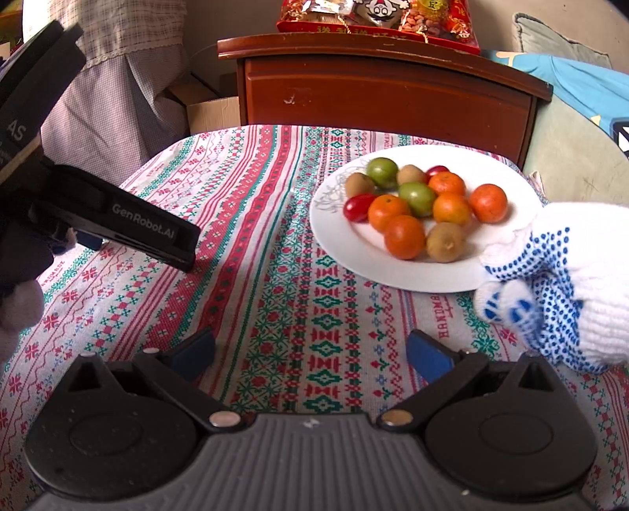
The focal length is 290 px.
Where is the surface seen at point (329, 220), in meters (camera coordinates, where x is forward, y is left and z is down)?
(0.234, -0.014, -0.035)

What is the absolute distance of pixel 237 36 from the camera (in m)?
0.594

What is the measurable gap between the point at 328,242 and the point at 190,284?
0.103 metres

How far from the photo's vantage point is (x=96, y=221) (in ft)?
0.329

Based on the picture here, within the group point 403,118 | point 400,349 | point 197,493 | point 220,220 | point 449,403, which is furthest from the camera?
point 403,118

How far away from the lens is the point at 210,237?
9.07 inches

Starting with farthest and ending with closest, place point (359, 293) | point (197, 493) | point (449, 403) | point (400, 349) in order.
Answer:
point (359, 293) → point (400, 349) → point (449, 403) → point (197, 493)

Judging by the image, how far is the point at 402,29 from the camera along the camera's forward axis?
40.4 centimetres

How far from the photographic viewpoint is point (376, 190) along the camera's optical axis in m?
0.266

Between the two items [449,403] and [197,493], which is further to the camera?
[449,403]

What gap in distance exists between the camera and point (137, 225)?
116mm

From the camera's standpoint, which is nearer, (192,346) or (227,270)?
(192,346)

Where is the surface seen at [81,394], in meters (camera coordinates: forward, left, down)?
(0.051, 0.059, 0.033)

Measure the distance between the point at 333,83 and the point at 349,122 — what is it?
60 millimetres

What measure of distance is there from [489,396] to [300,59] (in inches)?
15.63

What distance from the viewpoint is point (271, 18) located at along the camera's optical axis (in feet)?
1.839

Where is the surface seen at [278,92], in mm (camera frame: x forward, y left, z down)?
(347, 45, -233)

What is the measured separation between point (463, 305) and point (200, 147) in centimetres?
38.9

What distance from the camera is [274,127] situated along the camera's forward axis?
371mm

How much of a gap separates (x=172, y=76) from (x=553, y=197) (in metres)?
0.709

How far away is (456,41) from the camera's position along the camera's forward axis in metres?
0.392

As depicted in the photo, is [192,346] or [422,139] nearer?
[192,346]

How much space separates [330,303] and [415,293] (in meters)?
0.056
